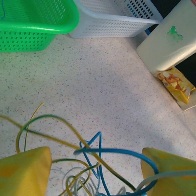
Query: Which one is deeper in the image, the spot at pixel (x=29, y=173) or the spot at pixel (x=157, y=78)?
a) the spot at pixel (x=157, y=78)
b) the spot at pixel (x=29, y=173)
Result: a
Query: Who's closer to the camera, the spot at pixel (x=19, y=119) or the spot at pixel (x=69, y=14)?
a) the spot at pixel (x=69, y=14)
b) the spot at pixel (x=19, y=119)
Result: b
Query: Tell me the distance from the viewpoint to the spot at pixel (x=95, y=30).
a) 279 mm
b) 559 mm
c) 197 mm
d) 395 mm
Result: d
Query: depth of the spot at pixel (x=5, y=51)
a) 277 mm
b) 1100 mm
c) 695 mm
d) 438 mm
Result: a
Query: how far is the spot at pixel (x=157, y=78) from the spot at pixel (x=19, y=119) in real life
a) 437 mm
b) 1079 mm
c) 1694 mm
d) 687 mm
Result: a
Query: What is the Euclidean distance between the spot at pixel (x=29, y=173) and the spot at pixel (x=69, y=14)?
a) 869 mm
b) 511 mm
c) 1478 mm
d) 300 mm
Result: d
